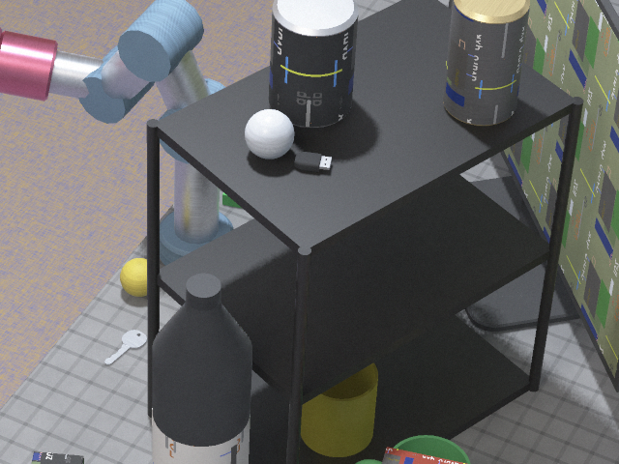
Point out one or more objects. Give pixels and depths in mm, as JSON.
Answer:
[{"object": "mug", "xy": [342, 416], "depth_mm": 2293}, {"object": "ball", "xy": [134, 276], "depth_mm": 2470}]

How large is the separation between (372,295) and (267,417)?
0.20m

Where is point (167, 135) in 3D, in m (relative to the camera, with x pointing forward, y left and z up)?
(2.114, 0.123, 0.084)

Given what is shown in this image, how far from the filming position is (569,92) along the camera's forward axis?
2333 millimetres

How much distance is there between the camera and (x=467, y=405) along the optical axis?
7.840 ft

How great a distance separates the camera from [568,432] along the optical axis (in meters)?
2.38

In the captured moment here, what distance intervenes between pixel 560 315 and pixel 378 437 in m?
0.26

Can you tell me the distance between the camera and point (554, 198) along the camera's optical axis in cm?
242.2

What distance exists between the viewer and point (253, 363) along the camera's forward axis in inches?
85.43

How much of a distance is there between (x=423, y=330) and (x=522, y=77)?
9.72 inches

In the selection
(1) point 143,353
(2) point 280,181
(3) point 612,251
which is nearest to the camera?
(2) point 280,181

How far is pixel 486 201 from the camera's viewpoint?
234.0 centimetres

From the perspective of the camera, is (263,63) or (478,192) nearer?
(478,192)

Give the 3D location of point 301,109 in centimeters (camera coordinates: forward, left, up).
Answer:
(211.1, 0.7, 10.6)

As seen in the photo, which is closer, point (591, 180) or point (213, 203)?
point (591, 180)

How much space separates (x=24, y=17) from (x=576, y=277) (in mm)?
2131

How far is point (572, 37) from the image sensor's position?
2302 millimetres

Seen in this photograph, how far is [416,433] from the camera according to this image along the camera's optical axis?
2359mm
